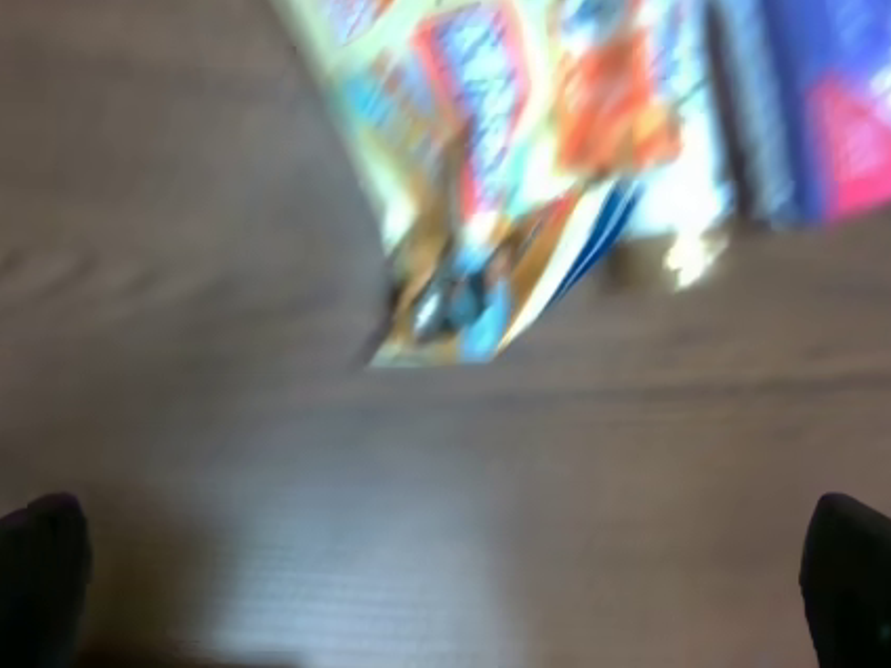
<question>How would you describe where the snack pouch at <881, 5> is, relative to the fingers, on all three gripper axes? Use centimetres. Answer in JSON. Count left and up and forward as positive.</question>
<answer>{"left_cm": -18.7, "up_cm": 5.5, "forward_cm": 23.5}</answer>
